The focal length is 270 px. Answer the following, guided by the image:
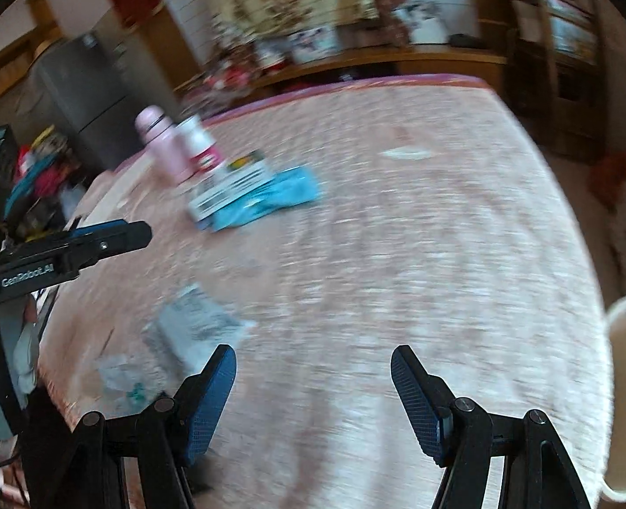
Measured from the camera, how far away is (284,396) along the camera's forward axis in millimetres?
167

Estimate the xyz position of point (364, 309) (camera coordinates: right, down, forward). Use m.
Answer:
(0.038, 0.040, 0.194)

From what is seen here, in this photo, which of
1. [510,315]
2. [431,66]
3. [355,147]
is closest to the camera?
[510,315]

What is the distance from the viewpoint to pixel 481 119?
0.328m

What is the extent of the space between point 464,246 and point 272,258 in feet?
0.570

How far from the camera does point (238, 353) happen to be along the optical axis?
0.201m

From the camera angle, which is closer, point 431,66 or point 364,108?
point 364,108

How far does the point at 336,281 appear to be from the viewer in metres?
0.217

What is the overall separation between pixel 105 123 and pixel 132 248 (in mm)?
1915

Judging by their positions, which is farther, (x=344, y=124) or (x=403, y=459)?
(x=344, y=124)

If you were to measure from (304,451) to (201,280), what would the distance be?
0.199 metres

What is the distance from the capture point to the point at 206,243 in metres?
0.309

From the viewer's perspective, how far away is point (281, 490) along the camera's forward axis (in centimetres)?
12.2

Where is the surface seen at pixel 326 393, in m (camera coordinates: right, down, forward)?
(0.009, 0.090, 0.161)

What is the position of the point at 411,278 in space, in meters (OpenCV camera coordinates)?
(0.075, 0.018, 0.198)

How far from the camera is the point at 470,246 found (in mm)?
199

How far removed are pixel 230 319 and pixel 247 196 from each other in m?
0.160

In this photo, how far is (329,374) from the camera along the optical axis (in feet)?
0.555

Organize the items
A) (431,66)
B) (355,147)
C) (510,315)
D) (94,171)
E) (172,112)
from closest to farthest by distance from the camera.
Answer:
(510,315) < (355,147) < (431,66) < (94,171) < (172,112)

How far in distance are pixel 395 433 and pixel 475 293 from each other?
0.113 meters

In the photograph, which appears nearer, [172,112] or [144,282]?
[144,282]

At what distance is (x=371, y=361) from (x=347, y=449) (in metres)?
0.061

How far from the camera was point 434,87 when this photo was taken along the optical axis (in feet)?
1.486
